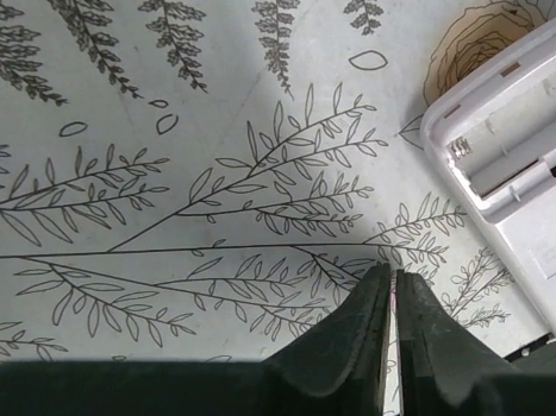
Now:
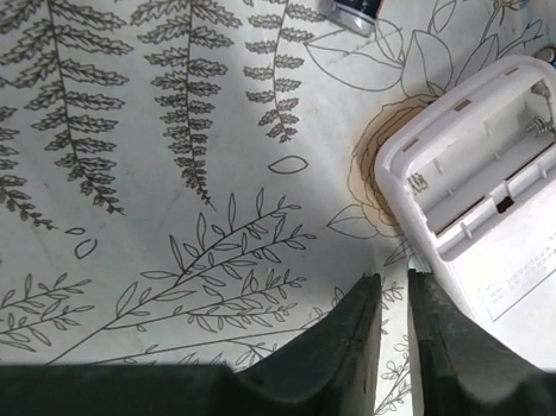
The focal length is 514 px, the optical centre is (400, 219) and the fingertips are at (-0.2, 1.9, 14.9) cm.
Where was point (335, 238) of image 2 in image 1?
[405, 149]
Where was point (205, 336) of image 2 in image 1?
[271, 238]
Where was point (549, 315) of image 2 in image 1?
out of view
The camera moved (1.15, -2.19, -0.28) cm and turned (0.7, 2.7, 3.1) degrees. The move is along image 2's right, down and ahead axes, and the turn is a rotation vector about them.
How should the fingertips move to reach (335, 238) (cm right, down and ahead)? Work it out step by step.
Same point in image 1: (405, 149)
Lens distortion: small
With the camera's turn undone = (405, 149) rotated by (-0.7, -2.7, -3.1) degrees = (377, 156)
Parallax in y = 156 - 238 = -82 px
Pixels from centre = 156 - 219 = -63 px
Depth = (focal length * move down - pixels from centre * move ahead) / parallax = (514 * (-2.19) - (-63) * (-0.28)) / (-82) = (-1125.66 - 17.64) / (-82) = -1143.3 / (-82) = 13.9 cm
Right of the camera = (x - centre x) * depth / focal length = (335 - 400) * 13.9 / 514 = -1.8 cm
Down from the camera = (y - centre y) * depth / focal length = (238 - 219) * 13.9 / 514 = 0.5 cm
From the fingertips = (right, down, depth) - fingertips = (-1.8, 0.5, 13.9) - (-0.2, 1.9, 14.9) = (-1.6, -1.4, -1.0) cm
Would the fingertips close on that exact spot? maybe
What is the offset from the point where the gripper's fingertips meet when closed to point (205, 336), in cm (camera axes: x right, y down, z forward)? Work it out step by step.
Same point in image 1: (271, 238)
Lens distortion: small
With the camera's turn undone = (271, 238) rotated by (-0.7, -2.7, -3.1) degrees = (246, 252)
Parallax in y = 252 - 336 = -84 px
Pixels from centre = 252 - 219 = 33 px
Depth = (focal length * move down - pixels from centre * move ahead) / parallax = (514 * (-2.19) - 33 * (-0.28)) / (-84) = (-1125.66 - (-9.24)) / (-84) = -1116.42 / (-84) = 13.3 cm
Right of the camera = (x - centre x) * depth / focal length = (205 - 400) * 13.3 / 514 = -5.0 cm
Down from the camera = (y - centre y) * depth / focal length = (336 - 219) * 13.3 / 514 = 3.0 cm
From the fingertips = (right, down, depth) - fingertips = (-5.0, 3.0, 13.3) - (-0.2, 1.9, 14.9) = (-4.8, 1.1, -1.6) cm
Would the fingertips close on that exact spot? maybe
